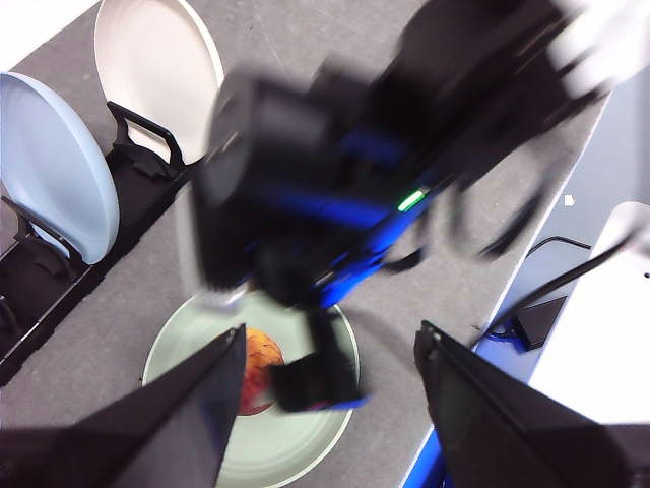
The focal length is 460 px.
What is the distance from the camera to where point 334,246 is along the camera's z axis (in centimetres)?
21.5

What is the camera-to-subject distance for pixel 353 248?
219 mm

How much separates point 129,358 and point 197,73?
1.022 ft

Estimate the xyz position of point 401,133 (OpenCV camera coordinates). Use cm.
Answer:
(2.8, -4.5, 18.6)

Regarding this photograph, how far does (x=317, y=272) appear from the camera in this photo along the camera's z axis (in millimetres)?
225

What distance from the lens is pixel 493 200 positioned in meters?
0.511

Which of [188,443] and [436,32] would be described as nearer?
[188,443]

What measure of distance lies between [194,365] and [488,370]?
0.064 meters

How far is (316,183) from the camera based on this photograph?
186 millimetres

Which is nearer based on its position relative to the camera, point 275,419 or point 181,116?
point 275,419

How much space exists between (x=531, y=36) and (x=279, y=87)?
93 millimetres

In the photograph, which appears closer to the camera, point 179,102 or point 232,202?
point 232,202

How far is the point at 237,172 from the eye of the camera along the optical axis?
0.176 m

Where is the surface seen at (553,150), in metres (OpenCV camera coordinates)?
(0.255, -0.108, 0.536)

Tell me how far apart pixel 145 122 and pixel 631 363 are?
558 millimetres

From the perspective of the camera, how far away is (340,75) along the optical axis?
193 millimetres

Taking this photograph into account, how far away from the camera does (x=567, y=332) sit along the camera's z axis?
1.478 feet

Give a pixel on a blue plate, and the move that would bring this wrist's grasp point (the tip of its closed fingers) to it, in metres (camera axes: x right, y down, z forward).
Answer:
(51, 162), offset (-0.285, -0.111, 0.338)
